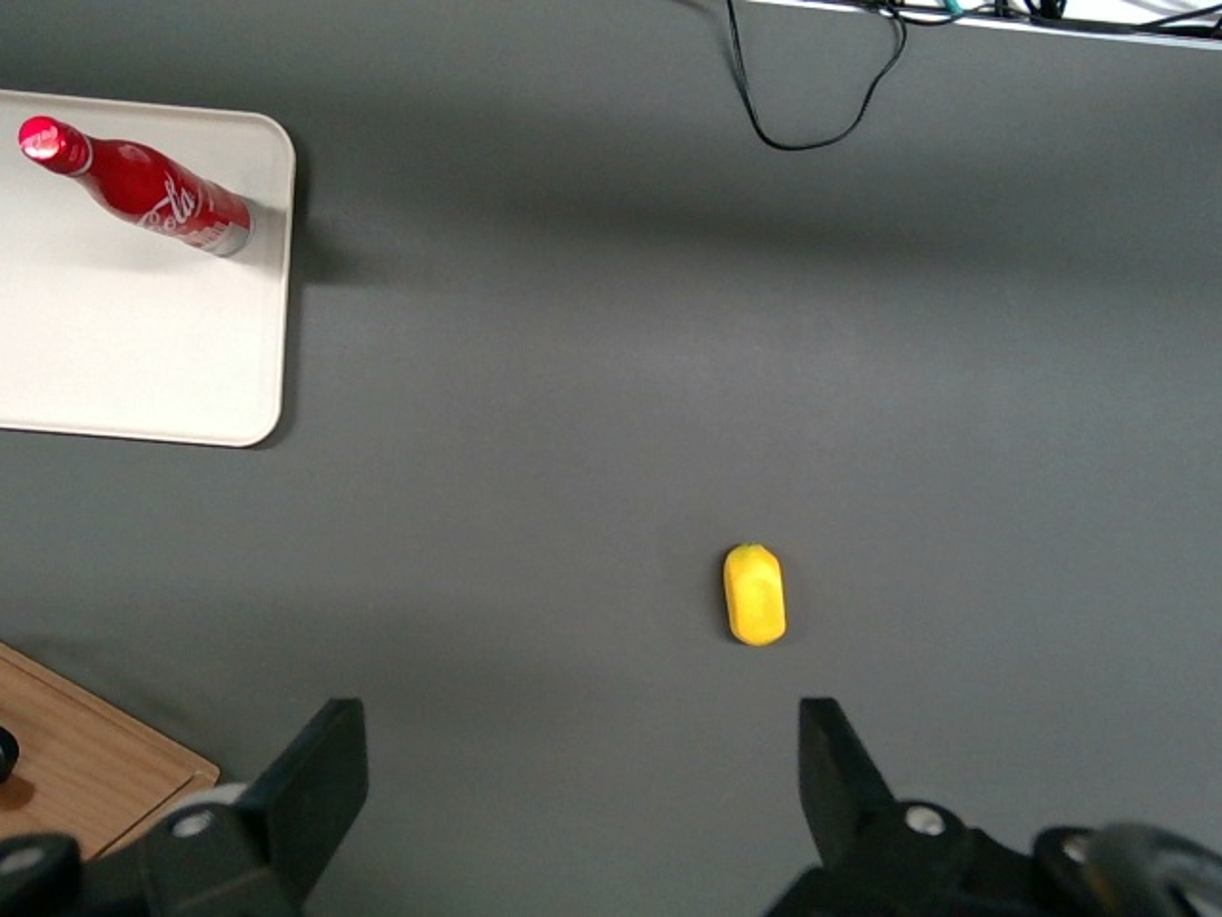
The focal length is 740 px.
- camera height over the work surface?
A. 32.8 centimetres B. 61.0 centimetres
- B
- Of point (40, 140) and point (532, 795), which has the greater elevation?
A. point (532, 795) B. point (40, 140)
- B
